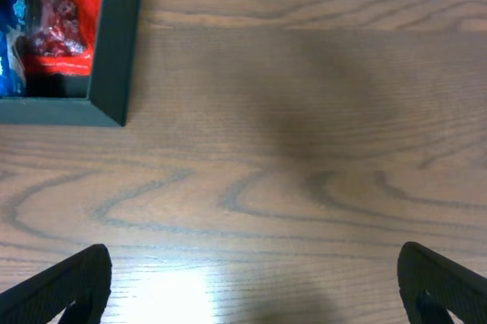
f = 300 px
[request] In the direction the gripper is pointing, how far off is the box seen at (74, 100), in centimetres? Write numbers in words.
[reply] seventeen centimetres
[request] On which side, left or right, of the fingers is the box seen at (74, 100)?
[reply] left
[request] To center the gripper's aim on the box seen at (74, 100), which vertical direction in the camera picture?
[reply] up
